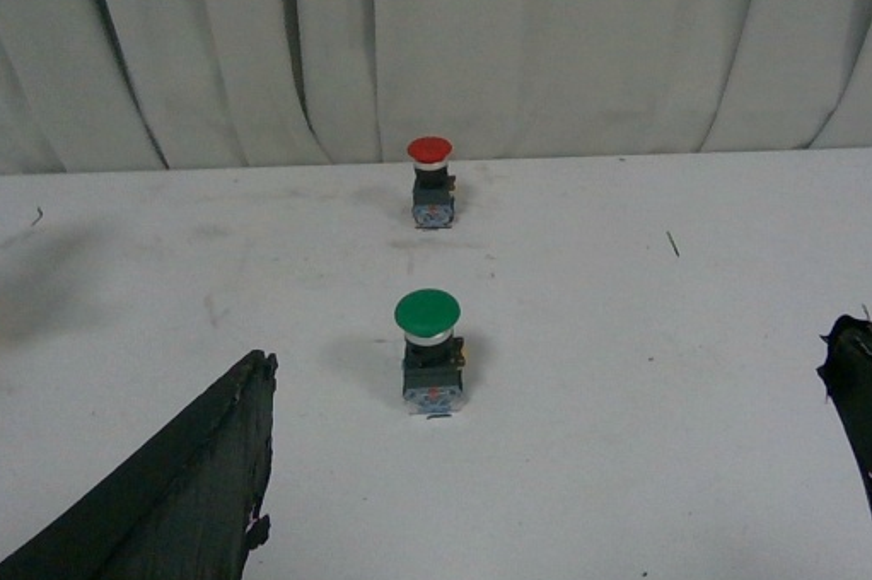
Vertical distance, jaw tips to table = 26.5 centimeters
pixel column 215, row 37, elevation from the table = 15.0 centimeters
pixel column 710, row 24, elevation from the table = 14.3 centimeters
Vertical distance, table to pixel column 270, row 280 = 0.0 centimeters
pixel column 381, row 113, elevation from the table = 6.2 centimeters
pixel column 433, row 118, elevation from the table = 5.5 centimeters
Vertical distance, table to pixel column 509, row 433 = 0.0 centimeters
